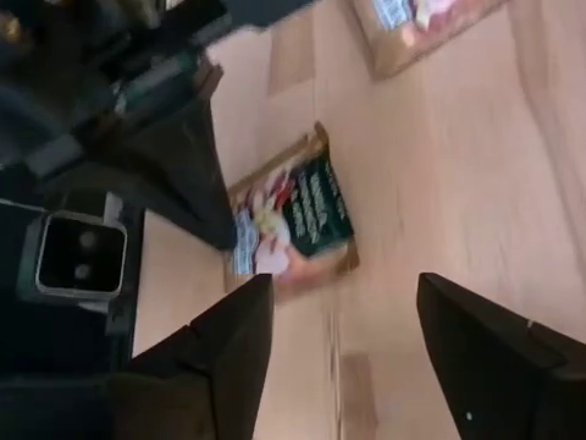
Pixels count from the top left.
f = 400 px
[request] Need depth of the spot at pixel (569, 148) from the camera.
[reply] 11.6 cm
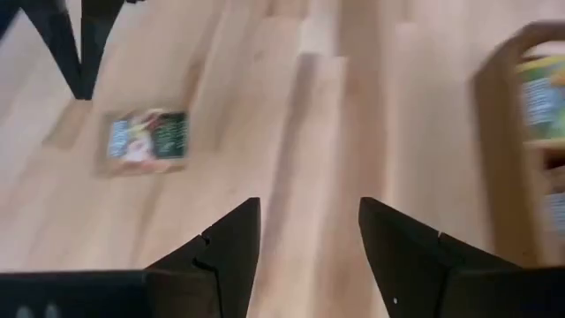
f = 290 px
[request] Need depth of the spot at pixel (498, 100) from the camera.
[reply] 20.8 cm
